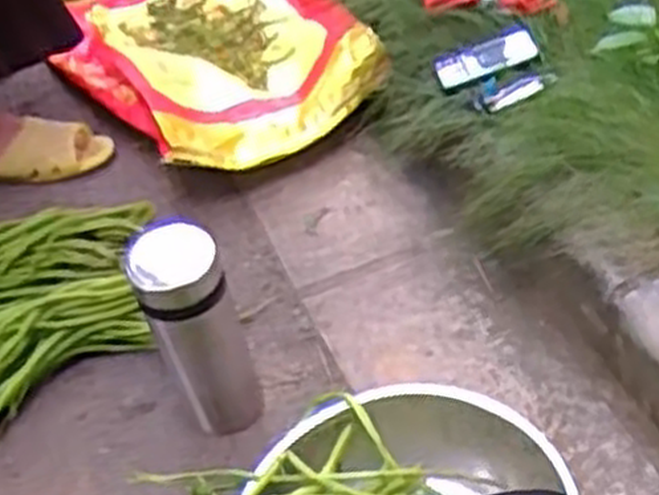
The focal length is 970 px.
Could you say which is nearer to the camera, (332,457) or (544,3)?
(332,457)

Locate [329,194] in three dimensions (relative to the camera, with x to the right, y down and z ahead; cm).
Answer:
(0.2, -6.8, 130.1)

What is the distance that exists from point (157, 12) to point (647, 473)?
1.069 meters

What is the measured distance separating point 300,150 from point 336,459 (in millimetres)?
531

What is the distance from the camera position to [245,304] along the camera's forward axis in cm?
118.3

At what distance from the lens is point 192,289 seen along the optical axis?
919mm

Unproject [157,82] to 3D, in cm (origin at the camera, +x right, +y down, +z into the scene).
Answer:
(-23.5, -22.5, 142.3)

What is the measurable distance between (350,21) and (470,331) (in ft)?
1.655

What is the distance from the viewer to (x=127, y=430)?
1068 mm

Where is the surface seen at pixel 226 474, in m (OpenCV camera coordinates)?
(-0.095, 0.209, 0.896)

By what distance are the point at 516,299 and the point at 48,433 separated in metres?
0.549

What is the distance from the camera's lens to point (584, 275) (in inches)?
39.39

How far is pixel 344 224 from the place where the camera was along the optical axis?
1272 millimetres

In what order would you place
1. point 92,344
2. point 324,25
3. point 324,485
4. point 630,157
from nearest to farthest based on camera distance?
point 324,485, point 630,157, point 92,344, point 324,25

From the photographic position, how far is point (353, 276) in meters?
1.179

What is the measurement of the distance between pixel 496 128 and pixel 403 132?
6.41 inches

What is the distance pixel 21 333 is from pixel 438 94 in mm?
558

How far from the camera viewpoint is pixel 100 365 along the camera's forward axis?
44.51 inches

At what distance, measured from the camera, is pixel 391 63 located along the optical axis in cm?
129.3

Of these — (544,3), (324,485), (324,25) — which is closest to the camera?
(324,485)

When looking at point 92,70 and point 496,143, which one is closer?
point 496,143

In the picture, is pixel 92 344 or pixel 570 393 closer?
pixel 570 393

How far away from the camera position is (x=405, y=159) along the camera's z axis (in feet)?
4.185
